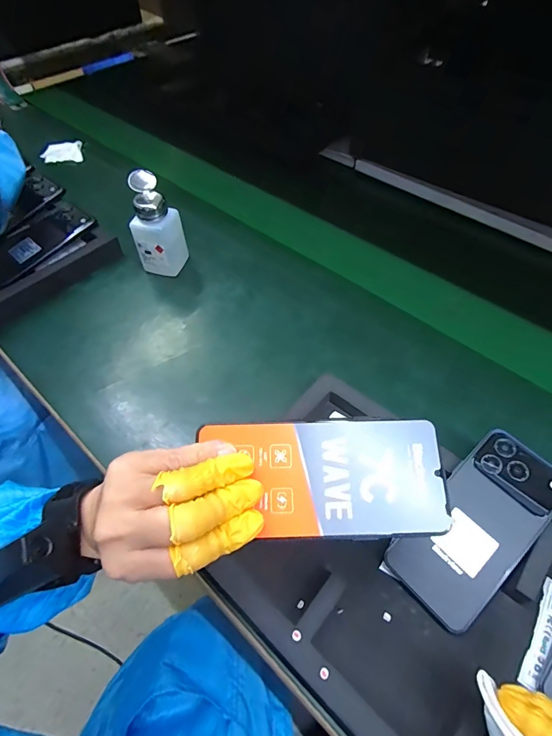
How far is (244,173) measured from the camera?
102.5 centimetres

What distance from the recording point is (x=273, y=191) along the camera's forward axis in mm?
1075

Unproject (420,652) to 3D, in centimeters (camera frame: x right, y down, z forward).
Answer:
(11.0, 21.7, 28.4)

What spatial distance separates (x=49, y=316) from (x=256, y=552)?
1.304ft

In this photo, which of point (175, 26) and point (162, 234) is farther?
point (175, 26)

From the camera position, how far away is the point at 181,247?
52.6cm

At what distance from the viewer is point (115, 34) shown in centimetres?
101.1

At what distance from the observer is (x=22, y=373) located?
1.494 ft

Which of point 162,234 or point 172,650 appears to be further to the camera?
point 162,234

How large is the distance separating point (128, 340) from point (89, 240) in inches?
7.10

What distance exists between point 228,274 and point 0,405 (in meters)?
0.400

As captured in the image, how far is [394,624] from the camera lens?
0.969 feet

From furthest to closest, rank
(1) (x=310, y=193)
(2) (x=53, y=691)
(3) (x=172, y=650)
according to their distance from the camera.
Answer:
(2) (x=53, y=691) → (1) (x=310, y=193) → (3) (x=172, y=650)

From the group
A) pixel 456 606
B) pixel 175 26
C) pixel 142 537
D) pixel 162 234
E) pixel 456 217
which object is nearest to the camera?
pixel 142 537

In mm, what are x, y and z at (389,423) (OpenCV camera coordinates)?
(77, 38, 253)

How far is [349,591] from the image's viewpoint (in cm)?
30.8

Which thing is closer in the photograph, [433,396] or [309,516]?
[309,516]

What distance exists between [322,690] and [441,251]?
2.301 ft

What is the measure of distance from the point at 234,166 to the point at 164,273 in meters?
0.635

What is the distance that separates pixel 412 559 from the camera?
31.0 cm

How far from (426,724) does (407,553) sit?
10.5cm

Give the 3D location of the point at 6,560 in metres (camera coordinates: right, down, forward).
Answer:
(-0.156, 0.111, 0.215)

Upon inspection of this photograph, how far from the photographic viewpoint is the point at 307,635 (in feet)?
0.898
